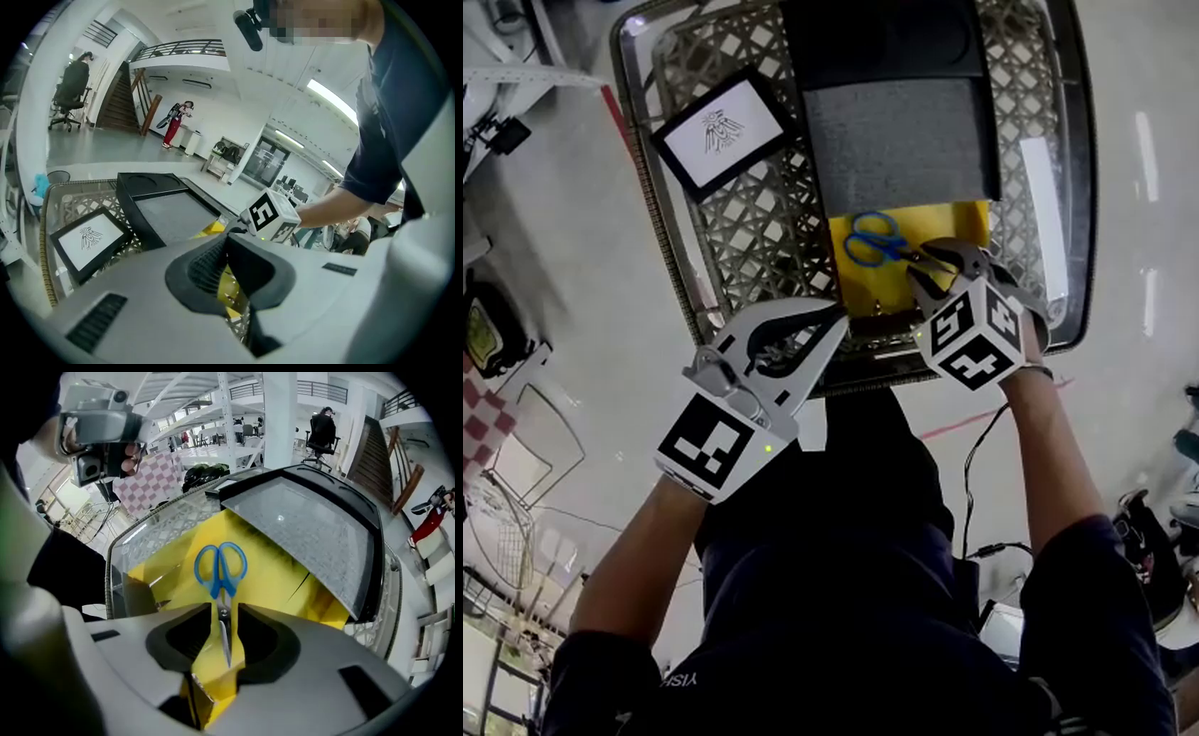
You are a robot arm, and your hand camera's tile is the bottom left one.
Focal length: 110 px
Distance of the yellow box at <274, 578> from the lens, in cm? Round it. Around 13cm
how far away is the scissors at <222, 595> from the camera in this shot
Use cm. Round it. Around 12cm
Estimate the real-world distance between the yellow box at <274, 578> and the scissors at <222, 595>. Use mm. Around 70mm
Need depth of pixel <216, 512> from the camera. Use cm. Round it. Around 25cm
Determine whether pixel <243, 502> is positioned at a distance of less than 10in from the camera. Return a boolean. True
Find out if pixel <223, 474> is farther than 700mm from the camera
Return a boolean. True
